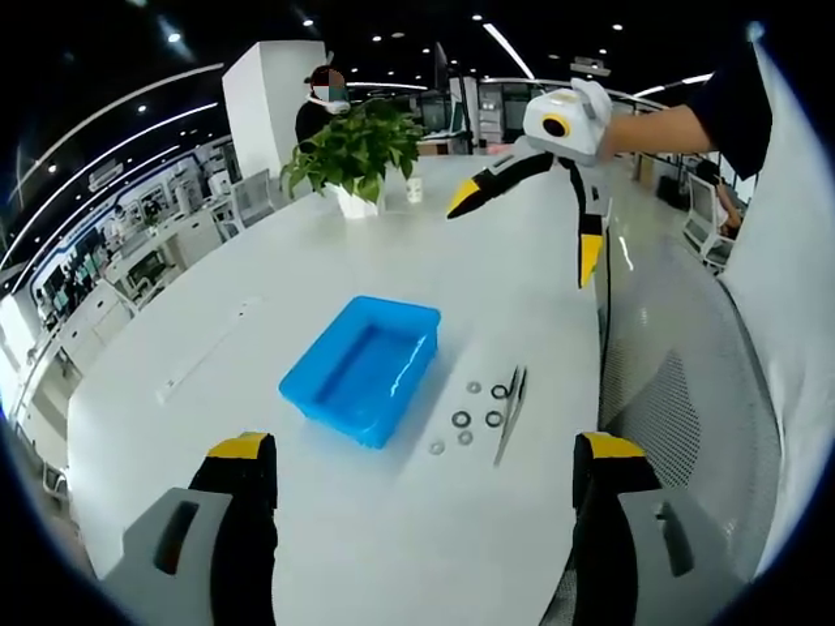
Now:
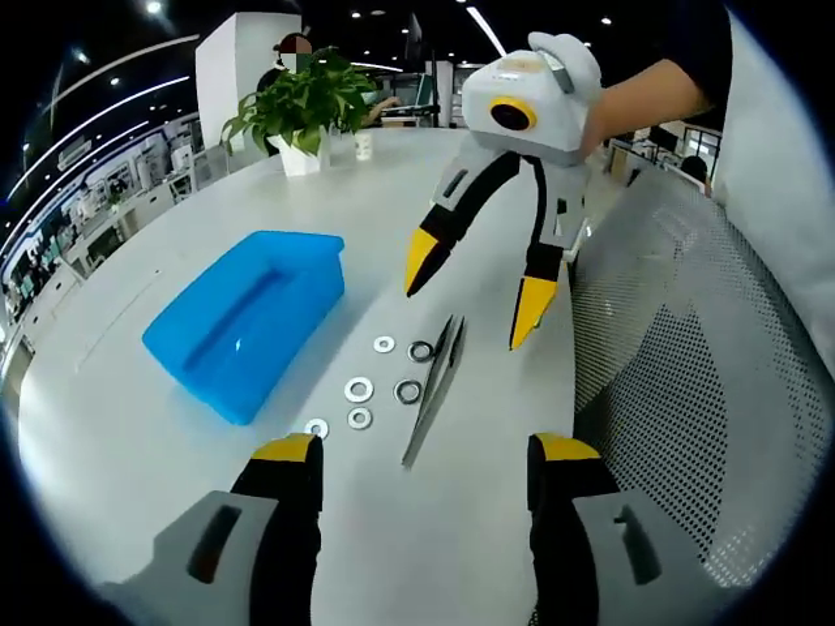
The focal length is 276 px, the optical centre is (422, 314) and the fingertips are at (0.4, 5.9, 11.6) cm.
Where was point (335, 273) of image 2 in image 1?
[434, 336]
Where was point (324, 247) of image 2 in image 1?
[423, 317]
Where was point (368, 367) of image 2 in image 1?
[464, 403]
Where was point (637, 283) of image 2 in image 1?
[656, 321]
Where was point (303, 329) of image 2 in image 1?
[415, 379]
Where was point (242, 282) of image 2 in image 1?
[349, 336]
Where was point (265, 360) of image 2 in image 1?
[394, 404]
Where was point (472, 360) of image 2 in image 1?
[534, 396]
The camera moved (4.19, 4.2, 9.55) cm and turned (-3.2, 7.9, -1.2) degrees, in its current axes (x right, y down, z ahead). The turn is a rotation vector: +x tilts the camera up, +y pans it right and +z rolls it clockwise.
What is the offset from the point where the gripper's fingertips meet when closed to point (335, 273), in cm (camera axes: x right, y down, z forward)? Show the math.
Same point in image 1: (434, 336)
Lens distortion: small
Without the rotation = (434, 336) rotated by (3.2, -7.9, 1.2) degrees = (396, 320)
Disparity in x = 396 − 335 = 61 px
Pixels from centre = 396 − 422 = -26 px
Depth = (focal length × move right − pixels from centre × move ahead) / disparity = (276 × 4.19 − (-26) × 9.55) / 61 = (1156.44 − (-248.3)) / 61 = 1404.74 / 61 = 23.0 cm
Right of the camera ≈ -7.6 cm
Down from the camera ≈ -3.6 cm
Offset = (right, down, depth) − fingertips = (-7.6, -3.6, 23.0) − (0.4, 5.9, 11.6) = (-8.0, -9.5, 11.4) cm
Between the fingers? no
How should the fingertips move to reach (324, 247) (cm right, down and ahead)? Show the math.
Same point in image 1: (423, 317)
Lens distortion: too large to triangulate
Depth ≈ 22.5 cm
Right of the camera ≈ -8.6 cm
Down from the camera ≈ -5.9 cm
Offset = (right, down, depth) − fingertips = (-8.6, -5.9, 22.5) − (0.4, 5.9, 11.6) = (-9.0, -11.8, 10.9) cm
Between the fingers? no
